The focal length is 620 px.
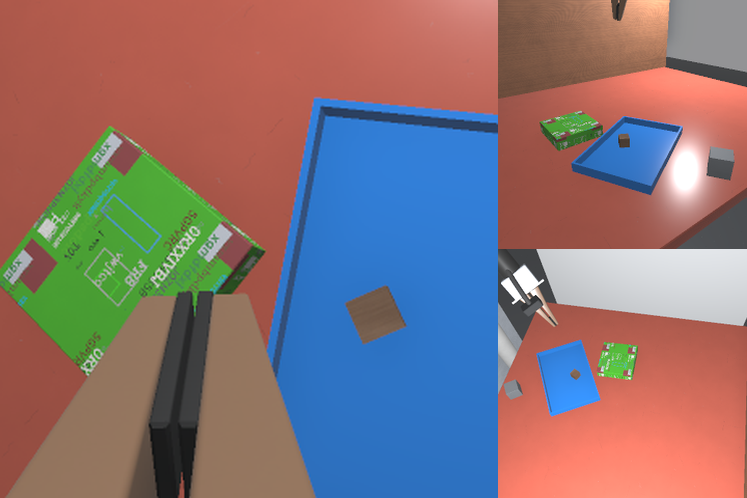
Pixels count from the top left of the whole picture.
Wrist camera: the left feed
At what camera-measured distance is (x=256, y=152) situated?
0.443 metres

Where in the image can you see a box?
(120, 250)

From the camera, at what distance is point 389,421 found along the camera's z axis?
39.7 centimetres

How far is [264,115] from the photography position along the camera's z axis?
0.445 m

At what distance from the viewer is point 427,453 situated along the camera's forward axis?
0.389 metres

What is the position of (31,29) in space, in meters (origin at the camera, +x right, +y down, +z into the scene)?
(-0.182, -0.183, 0.509)

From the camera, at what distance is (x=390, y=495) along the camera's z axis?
392 mm

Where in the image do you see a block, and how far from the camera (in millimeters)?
(376,314), 379 millimeters

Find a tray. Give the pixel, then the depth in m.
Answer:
(476, 308), 0.390 m

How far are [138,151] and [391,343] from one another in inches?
8.47

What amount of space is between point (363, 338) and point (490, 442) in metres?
0.099

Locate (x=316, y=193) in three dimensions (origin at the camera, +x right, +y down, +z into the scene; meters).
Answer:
(0.046, -0.039, 0.425)

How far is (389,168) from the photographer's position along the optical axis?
413 mm

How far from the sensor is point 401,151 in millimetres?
412

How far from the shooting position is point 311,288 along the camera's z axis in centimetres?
41.9
